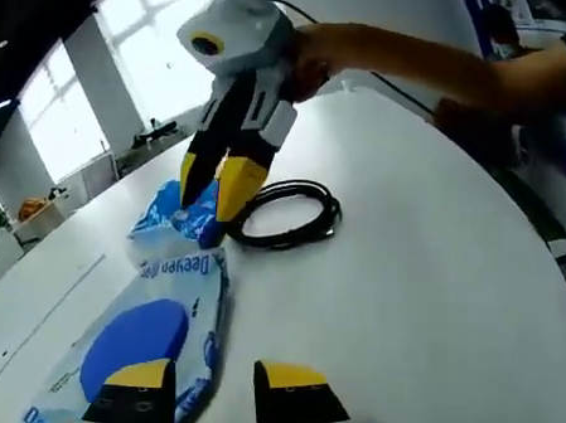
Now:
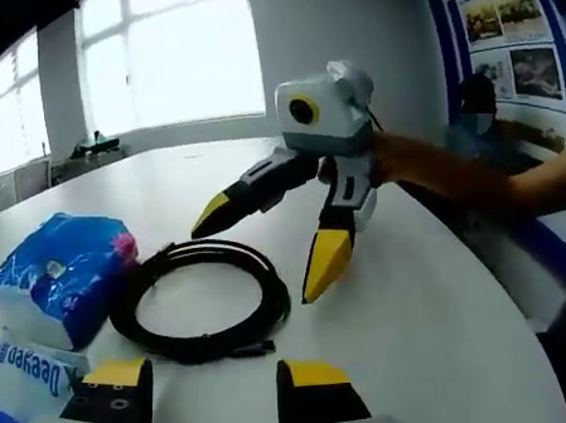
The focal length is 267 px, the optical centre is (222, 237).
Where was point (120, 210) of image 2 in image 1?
hidden
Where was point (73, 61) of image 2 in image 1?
[109, 60]
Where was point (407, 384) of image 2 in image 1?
[418, 247]
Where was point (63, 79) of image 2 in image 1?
[104, 79]
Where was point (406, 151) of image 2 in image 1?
moved
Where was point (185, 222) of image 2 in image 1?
hidden
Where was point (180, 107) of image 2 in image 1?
hidden
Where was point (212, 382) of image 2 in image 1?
[297, 256]
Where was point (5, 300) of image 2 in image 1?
[148, 239]
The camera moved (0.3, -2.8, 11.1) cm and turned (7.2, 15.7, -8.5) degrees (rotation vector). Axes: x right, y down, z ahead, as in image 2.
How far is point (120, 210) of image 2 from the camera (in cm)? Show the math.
In image 1: hidden, so can't triangulate
Estimated depth ≈ 45.2 cm
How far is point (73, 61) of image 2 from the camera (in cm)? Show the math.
In image 1: (109, 60)
Lens distortion: too large to triangulate
Estimated depth ≈ 223.0 cm
